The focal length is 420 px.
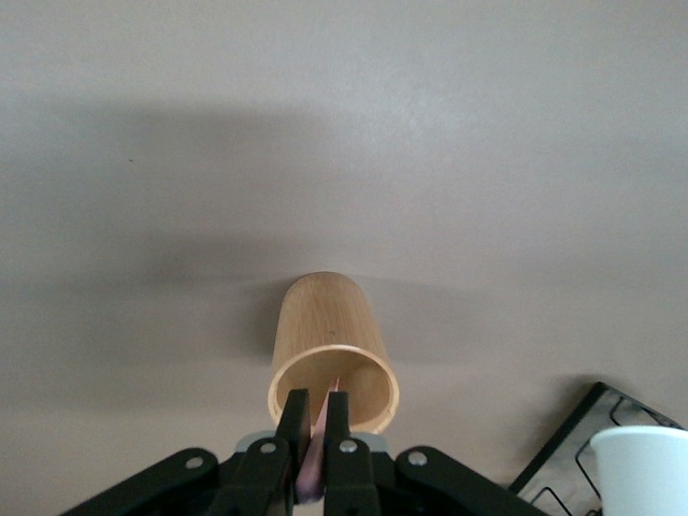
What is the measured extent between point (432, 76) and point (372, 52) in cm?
5.0

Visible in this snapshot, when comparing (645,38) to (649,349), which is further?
(649,349)

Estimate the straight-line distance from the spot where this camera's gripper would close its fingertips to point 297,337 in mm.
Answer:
109

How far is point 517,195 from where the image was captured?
35.4cm

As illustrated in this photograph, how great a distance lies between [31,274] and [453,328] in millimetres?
369

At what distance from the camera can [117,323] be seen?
1.189 ft

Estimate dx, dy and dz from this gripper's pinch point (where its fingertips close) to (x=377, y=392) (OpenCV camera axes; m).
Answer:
(0.032, 0.032, 0.122)

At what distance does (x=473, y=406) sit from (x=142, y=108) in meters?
0.403

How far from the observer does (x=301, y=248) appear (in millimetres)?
354

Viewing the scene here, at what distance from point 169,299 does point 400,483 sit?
30.4 cm

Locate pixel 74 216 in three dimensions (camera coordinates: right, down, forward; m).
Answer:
(-0.218, -0.034, 0.330)

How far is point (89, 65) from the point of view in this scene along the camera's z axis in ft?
0.971

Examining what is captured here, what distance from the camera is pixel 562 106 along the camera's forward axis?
33.3cm

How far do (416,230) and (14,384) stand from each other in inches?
15.22

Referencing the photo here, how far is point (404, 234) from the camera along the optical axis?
0.357 m

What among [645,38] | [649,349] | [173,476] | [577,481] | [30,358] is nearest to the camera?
[173,476]

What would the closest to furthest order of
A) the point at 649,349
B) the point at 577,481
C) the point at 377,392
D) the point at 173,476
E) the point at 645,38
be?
the point at 173,476
the point at 377,392
the point at 645,38
the point at 649,349
the point at 577,481

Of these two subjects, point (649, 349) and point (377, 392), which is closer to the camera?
point (377, 392)

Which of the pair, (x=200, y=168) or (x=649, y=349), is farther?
(x=649, y=349)

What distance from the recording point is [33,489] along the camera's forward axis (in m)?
0.413

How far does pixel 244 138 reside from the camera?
32.1 centimetres

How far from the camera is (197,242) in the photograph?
0.345 meters

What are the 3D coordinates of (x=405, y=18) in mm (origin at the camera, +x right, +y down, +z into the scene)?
(43, -177, 303)

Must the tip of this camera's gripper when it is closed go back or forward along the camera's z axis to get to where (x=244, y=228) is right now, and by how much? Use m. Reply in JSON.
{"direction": "forward", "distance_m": 0.180}

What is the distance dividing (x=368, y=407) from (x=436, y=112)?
0.229 metres

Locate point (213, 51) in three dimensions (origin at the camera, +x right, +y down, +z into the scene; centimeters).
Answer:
(-9.7, -15.1, 30.0)

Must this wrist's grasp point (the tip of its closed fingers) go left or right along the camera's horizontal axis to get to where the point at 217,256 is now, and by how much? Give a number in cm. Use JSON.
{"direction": "left", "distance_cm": 9.8}
